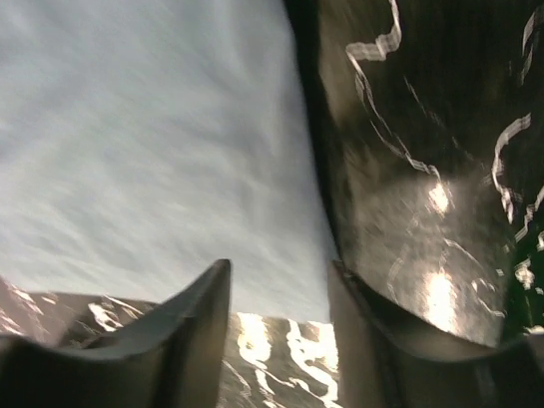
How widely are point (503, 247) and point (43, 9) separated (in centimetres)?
20.8

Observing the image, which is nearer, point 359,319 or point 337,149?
point 359,319

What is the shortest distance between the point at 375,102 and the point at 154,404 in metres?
0.119

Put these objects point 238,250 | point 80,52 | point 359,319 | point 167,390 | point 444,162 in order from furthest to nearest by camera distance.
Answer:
1. point 238,250
2. point 80,52
3. point 444,162
4. point 359,319
5. point 167,390

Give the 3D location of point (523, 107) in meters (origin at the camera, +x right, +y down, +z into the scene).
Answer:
(0.082, -0.031, 0.124)

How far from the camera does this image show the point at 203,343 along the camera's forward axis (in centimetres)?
9.9

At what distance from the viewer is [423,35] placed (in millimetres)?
124

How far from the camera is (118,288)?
0.250 m

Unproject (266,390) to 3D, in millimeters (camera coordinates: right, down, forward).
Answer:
(-4, 138, 284)

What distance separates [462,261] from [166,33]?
0.152 meters

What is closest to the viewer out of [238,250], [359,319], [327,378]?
[359,319]

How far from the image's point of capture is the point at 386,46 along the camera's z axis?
130 mm

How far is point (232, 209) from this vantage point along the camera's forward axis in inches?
7.40

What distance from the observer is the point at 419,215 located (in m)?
0.160

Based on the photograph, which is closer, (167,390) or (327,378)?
(167,390)

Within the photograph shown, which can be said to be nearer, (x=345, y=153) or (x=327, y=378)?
(x=345, y=153)

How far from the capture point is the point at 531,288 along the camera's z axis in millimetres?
158

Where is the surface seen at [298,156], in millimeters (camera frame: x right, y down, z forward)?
(11, -20, 165)

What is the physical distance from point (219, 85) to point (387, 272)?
0.113 metres

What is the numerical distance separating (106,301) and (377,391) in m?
0.265

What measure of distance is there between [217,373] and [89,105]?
0.132 metres

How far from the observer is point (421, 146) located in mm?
144

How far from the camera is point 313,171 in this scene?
167 mm
